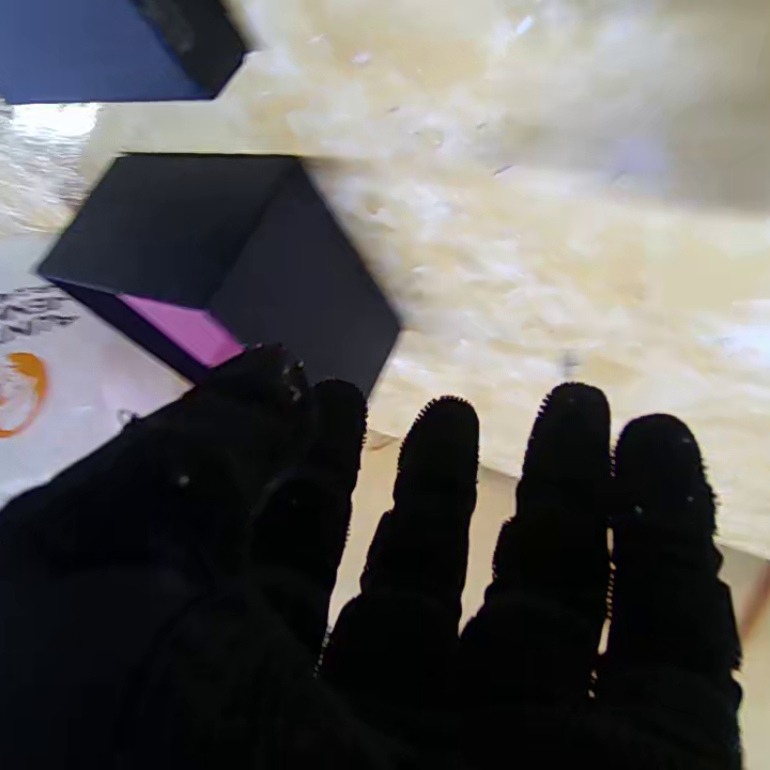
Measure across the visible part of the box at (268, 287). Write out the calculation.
Actual size ≈ 17.0 cm
Opposite edges: (107, 172), (380, 367)
Apparent size = √((380 - 107)² + (367 - 172)²) = 335 px
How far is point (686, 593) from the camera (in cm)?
10.5
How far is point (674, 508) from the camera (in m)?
0.113
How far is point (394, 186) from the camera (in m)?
0.224
